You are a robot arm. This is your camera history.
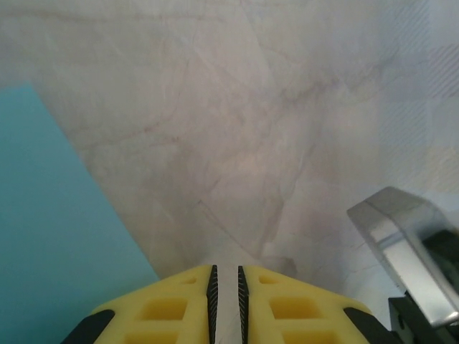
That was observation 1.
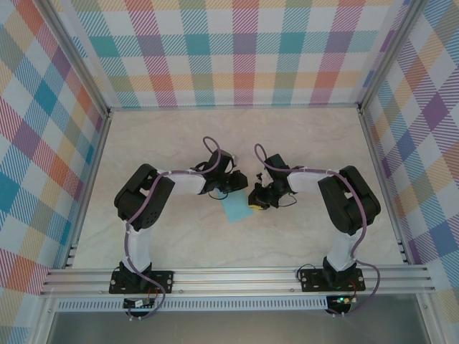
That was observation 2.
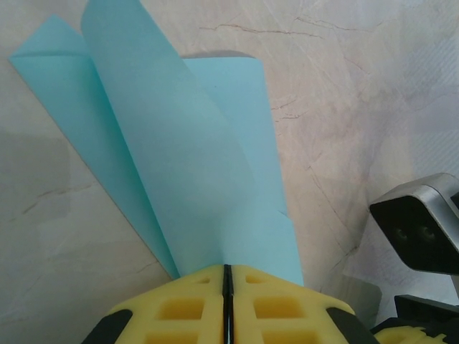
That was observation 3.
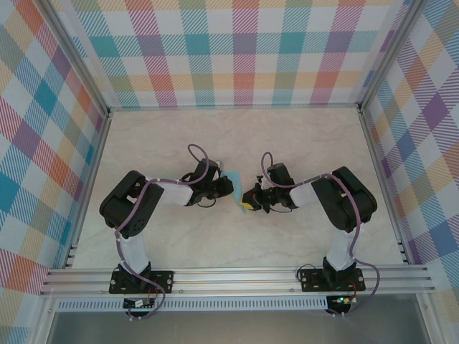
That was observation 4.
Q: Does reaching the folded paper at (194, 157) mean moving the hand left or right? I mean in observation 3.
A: Left for the folded paper at (194, 157).
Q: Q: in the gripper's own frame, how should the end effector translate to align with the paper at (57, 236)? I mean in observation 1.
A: It needs 4.3 centimeters to the left and 2.7 centimeters up.
